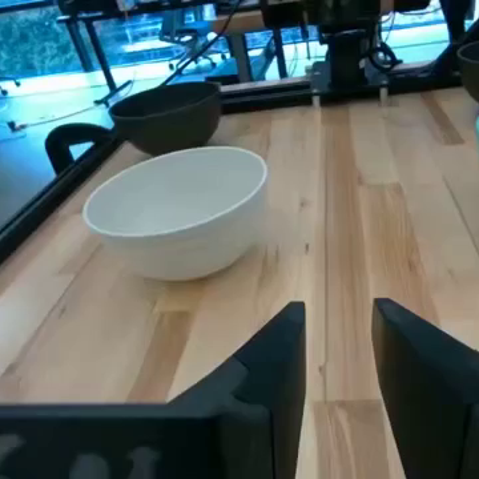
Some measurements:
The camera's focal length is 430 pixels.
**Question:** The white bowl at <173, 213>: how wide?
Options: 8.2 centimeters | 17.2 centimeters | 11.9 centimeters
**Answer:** 11.9 centimeters

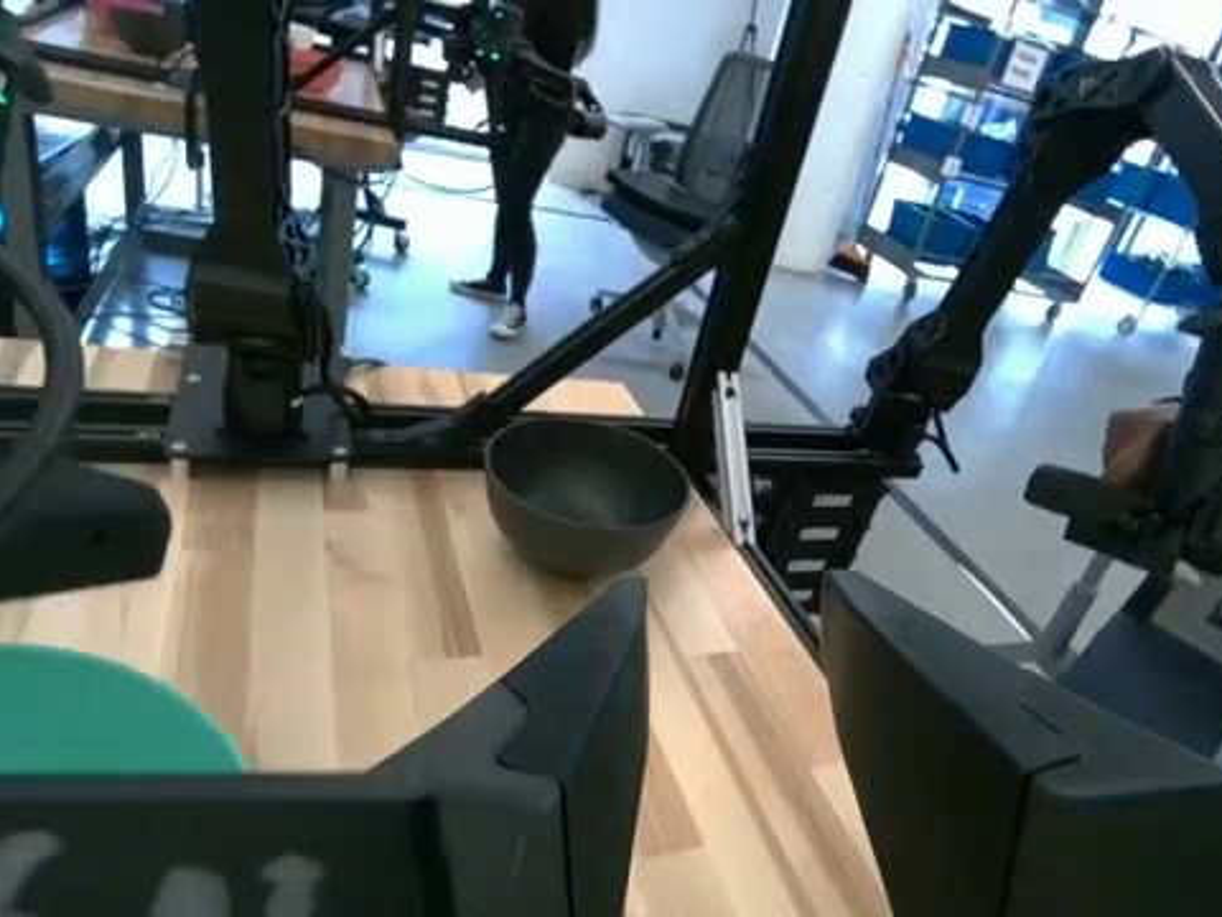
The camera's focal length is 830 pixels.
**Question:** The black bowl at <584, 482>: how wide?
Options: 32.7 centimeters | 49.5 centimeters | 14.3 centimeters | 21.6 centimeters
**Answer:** 14.3 centimeters

